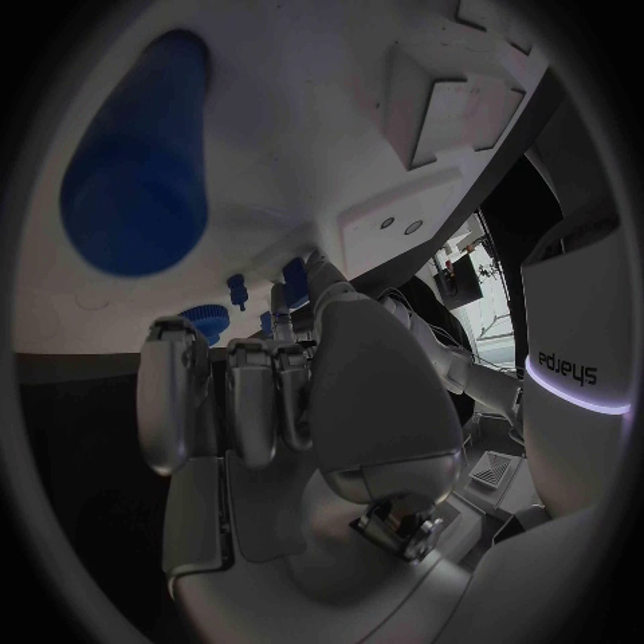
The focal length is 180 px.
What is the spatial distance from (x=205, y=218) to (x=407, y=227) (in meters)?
0.174

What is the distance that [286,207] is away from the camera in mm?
90

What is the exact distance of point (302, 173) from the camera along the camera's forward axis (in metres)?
0.074

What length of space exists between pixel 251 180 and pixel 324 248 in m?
0.084

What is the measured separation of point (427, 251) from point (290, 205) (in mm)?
359

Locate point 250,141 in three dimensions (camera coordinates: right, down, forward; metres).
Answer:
(-0.024, -0.051, 0.049)

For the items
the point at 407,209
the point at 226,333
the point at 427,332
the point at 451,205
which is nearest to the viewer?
the point at 407,209

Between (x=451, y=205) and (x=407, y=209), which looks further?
(x=451, y=205)

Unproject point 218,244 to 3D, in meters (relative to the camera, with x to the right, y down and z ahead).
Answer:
(-0.056, -0.035, 0.089)

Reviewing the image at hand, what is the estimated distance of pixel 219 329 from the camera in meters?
0.162

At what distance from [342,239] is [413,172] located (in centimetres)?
6.8

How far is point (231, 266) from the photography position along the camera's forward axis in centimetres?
11.4

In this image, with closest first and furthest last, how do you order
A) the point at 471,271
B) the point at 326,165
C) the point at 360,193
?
the point at 326,165, the point at 360,193, the point at 471,271

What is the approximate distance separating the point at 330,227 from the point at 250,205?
6.4 centimetres

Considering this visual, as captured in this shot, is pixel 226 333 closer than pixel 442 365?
Yes

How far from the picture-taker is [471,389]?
0.418 m

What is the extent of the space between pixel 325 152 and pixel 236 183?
0.040 metres

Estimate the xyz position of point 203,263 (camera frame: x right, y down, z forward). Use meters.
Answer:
(-0.071, -0.029, 0.096)

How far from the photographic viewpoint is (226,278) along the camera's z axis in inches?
4.83

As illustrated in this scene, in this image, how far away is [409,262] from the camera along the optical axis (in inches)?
14.10

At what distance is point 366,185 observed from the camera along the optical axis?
9.8cm

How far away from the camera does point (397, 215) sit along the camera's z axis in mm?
131

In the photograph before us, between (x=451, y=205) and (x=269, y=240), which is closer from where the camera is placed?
(x=269, y=240)
